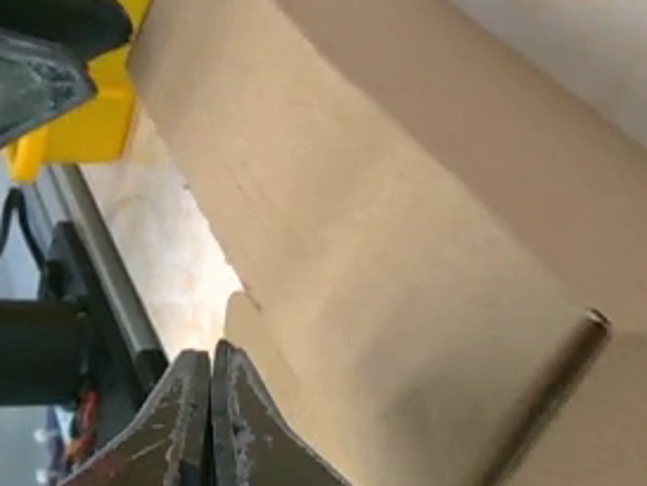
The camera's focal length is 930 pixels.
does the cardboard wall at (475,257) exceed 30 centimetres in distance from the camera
no
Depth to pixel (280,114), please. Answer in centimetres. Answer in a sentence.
In camera coordinates, pixel (280,114) has a depth of 19 centimetres.
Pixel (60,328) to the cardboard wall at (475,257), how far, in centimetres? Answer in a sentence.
Pixel (60,328) and the cardboard wall at (475,257) are 41 centimetres apart.
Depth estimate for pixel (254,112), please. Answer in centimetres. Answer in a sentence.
The camera sees pixel (254,112) at a depth of 20 centimetres.
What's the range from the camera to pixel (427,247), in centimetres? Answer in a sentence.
The camera sees pixel (427,247) at a depth of 15 centimetres.
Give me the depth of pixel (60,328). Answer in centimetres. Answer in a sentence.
The distance from the camera to pixel (60,328) is 51 centimetres.
